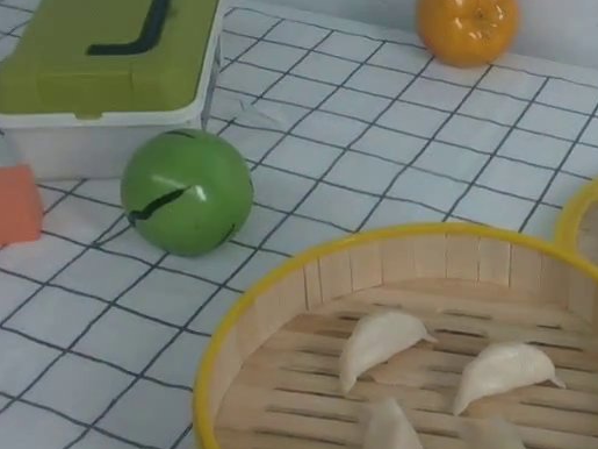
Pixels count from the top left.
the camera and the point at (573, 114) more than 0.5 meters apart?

yes

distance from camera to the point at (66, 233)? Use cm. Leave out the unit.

69.3

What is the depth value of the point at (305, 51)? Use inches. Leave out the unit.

33.9

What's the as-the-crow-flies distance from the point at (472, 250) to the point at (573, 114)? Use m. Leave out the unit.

0.245

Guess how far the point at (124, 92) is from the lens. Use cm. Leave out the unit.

68.5

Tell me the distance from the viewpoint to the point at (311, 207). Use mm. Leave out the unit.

696

